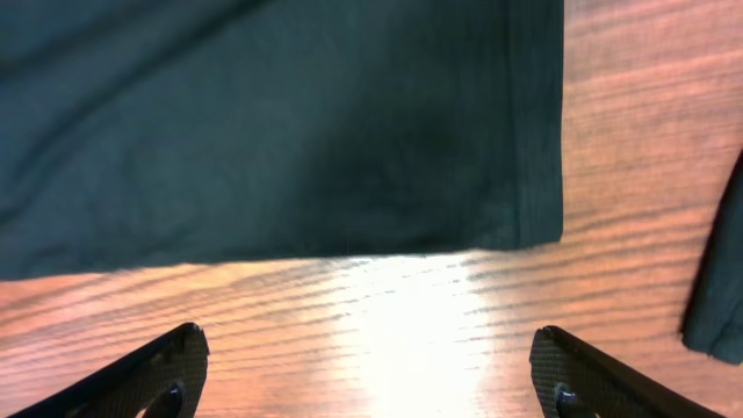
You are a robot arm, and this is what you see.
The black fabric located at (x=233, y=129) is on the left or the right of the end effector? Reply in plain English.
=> Aligning the TCP with the black fabric located at (x=233, y=129) requires a shift to the left.
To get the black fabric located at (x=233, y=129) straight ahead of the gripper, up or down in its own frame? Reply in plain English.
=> For pointing at the black fabric located at (x=233, y=129), the required vertical shift in the gripper's own frame is up.
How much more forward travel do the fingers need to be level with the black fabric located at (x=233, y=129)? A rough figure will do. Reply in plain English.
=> Ignoring sideways offset, the black fabric located at (x=233, y=129) is ahead of the fingertips along the approach axis by 10 cm.
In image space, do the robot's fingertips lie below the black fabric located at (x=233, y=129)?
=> Yes.
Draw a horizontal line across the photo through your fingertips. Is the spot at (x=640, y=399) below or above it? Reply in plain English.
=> The spot at (x=640, y=399) appears below the fingertips in the photo.
